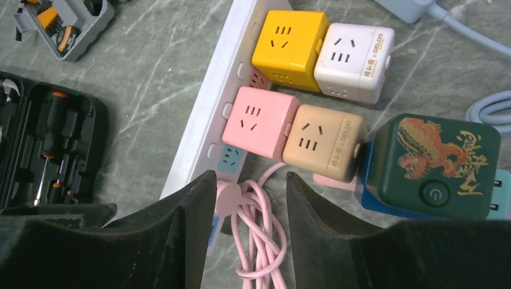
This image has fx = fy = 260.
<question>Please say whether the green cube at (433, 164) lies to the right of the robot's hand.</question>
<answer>Yes</answer>
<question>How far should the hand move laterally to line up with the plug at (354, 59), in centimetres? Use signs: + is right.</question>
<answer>+8.7</answer>
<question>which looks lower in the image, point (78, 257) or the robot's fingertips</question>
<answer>Point (78, 257)</answer>
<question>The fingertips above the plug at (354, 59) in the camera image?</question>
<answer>No</answer>
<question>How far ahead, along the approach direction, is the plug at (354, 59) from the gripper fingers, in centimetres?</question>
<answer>11.9</answer>
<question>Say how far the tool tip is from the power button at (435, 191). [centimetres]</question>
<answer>10.3</answer>
